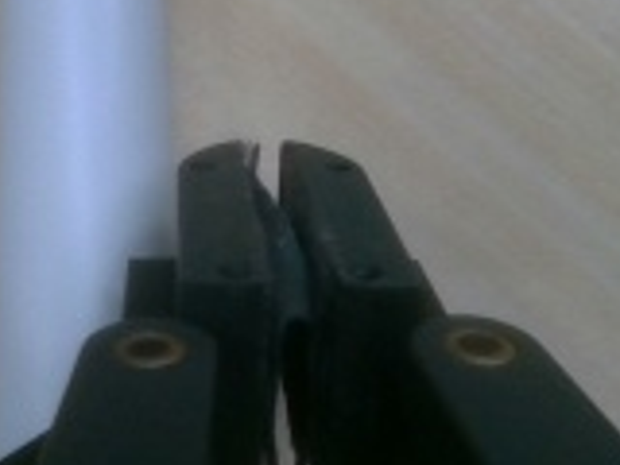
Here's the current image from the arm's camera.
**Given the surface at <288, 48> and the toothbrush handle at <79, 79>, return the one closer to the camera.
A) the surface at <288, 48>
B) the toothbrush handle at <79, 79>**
B)

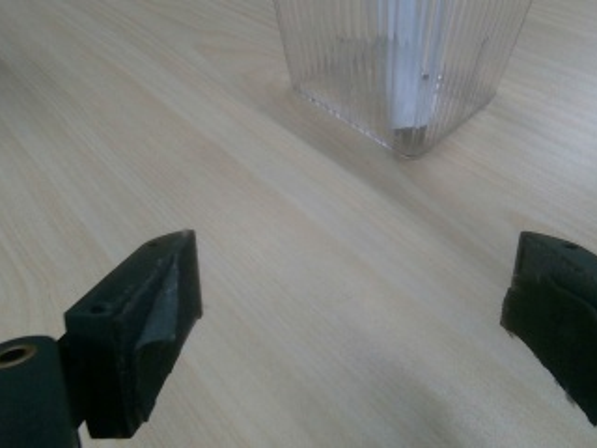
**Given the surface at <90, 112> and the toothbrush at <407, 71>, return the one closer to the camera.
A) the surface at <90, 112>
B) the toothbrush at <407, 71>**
B)

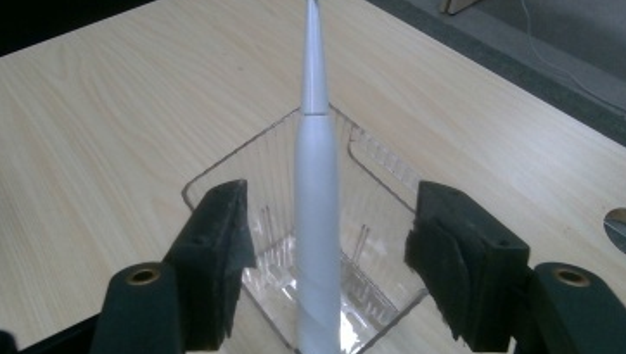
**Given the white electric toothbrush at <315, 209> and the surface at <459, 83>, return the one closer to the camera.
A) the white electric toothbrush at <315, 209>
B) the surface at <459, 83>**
A)

